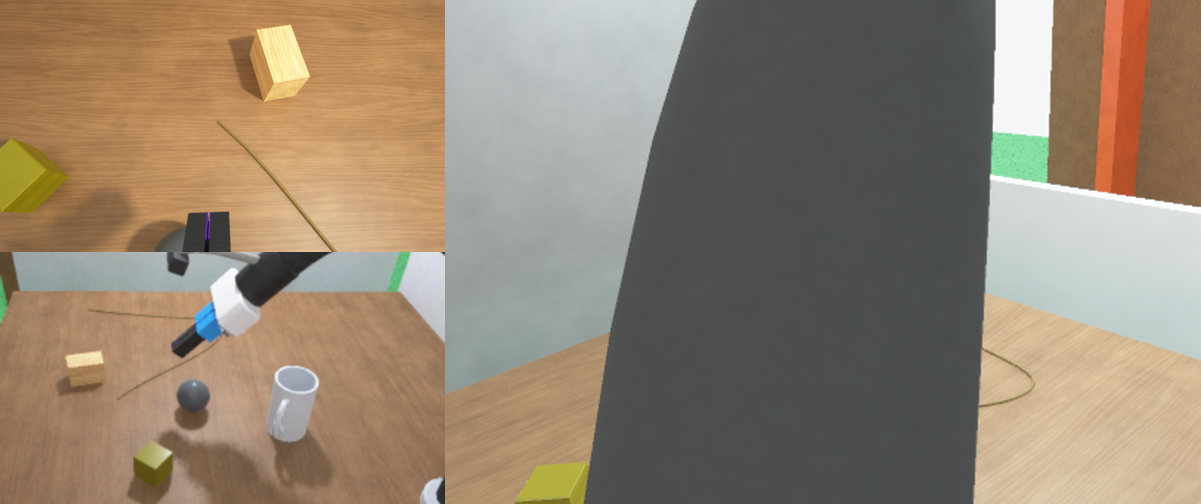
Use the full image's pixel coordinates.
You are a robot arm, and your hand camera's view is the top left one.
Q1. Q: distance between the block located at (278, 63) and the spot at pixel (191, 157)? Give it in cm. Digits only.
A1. 12.4

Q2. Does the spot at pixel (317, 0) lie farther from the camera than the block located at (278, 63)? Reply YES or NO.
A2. YES.

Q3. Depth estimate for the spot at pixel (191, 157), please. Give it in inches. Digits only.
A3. 10.4

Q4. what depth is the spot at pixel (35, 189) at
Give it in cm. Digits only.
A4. 21.6

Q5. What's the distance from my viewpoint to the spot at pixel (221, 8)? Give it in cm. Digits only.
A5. 32.6

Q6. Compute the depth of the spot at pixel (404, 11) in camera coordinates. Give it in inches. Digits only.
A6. 13.7

